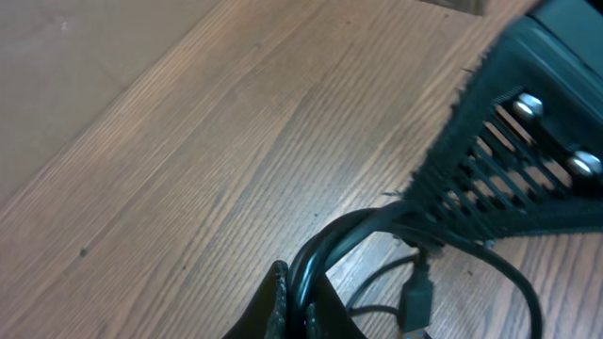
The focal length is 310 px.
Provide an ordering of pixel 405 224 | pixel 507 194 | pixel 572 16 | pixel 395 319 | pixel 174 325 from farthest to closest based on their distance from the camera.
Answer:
pixel 174 325 > pixel 395 319 > pixel 405 224 > pixel 507 194 > pixel 572 16

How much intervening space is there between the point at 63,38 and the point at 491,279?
548mm

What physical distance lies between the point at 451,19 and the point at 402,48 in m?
0.080

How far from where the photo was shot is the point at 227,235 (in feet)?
1.092

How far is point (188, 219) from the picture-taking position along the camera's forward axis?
1.151 ft

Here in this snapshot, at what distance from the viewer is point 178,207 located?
0.360 meters

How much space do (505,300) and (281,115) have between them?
11.81 inches

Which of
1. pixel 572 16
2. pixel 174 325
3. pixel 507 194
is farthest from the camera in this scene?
pixel 174 325

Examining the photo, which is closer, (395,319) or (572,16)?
(572,16)

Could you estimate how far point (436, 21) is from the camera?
409mm

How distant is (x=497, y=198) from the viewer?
3.98 inches

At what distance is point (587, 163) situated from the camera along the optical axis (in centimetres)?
8.1

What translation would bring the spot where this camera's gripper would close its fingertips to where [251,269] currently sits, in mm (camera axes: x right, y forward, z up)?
(-51, 217, -68)

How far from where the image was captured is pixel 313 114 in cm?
38.1

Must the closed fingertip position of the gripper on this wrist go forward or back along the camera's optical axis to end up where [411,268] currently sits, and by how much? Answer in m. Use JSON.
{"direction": "forward", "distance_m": 0.189}

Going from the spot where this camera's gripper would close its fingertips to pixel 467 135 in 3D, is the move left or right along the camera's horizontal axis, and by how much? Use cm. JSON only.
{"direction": "right", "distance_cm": 5.3}

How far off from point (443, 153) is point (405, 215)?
3.0 cm

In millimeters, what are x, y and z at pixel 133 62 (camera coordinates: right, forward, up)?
(-256, 460, 163)

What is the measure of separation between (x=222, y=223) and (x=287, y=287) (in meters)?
0.278

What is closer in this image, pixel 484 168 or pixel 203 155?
pixel 484 168

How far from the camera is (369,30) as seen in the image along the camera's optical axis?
42.5 centimetres

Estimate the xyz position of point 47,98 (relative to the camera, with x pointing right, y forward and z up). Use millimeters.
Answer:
(-336, 400, 94)

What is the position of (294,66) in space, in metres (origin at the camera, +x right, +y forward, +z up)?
(-0.011, 0.421, 0.143)

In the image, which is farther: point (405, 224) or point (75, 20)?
point (75, 20)

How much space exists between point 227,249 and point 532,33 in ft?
1.015

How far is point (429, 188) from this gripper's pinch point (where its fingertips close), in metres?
0.058

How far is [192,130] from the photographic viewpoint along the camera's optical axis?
407 mm
